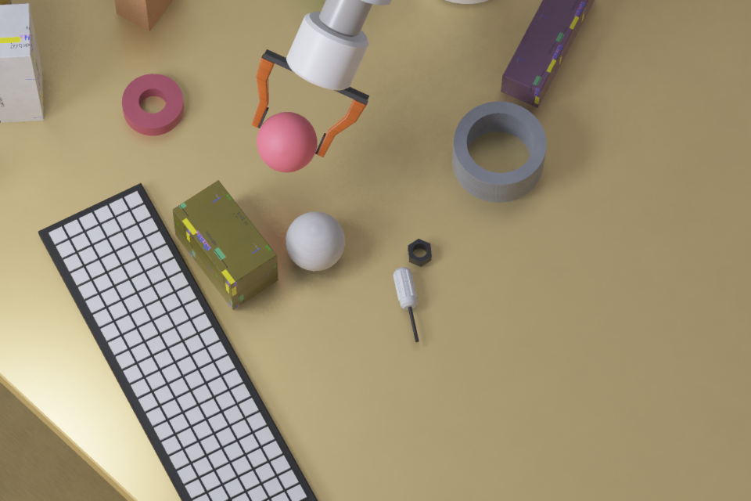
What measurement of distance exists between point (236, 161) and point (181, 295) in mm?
185

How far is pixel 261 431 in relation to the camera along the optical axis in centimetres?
323.0

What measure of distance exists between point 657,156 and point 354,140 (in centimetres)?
34.9

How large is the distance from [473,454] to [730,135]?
0.496 meters

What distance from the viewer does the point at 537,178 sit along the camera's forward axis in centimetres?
336.3

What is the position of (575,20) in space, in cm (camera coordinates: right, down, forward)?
(23.2, -26.6, 341.6)

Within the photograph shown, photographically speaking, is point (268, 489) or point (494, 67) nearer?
point (268, 489)

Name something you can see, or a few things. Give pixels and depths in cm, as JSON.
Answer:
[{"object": "keyboard", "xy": [171, 355], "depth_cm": 326.9}, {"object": "box", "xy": [225, 244], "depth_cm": 326.3}]

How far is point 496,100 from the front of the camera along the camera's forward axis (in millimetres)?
3419

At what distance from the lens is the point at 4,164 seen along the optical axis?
11.083 feet

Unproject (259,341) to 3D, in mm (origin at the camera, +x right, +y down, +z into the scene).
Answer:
(-130, 102, 3292)

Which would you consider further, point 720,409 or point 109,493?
point 109,493

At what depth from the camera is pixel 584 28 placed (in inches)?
136.19

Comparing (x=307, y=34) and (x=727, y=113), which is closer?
(x=307, y=34)

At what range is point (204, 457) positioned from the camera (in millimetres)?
3220

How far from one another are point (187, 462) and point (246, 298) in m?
0.207

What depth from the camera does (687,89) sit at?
11.246 ft

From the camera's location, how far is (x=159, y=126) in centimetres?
337.9
